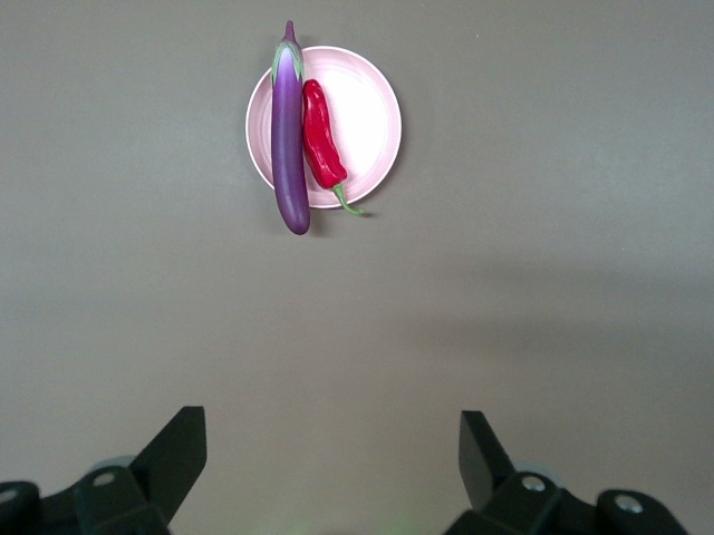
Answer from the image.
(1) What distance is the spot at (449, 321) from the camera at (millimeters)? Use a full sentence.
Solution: From where the picture was taken, the spot at (449, 321) is about 601 millimetres away.
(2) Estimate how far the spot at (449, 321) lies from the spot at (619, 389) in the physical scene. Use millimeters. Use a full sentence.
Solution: The spot at (449, 321) lies at a distance from the spot at (619, 389) of about 260 millimetres.
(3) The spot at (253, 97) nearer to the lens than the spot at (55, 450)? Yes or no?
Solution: yes
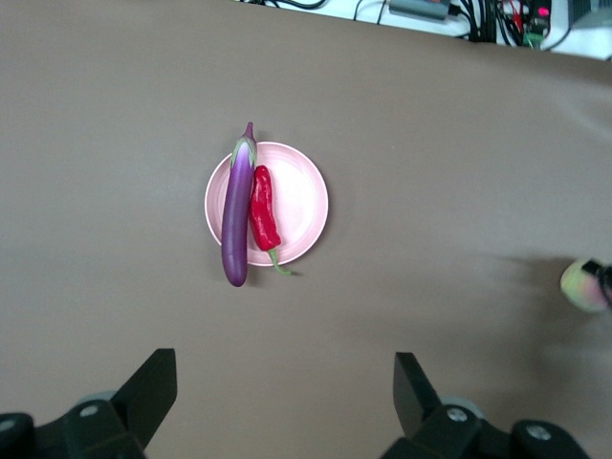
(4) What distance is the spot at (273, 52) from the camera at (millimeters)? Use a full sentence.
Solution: From where the picture was taken, the spot at (273, 52) is about 613 millimetres away.
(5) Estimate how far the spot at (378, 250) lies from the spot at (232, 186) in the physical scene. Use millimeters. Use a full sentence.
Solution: The spot at (378, 250) lies at a distance from the spot at (232, 186) of about 254 millimetres.
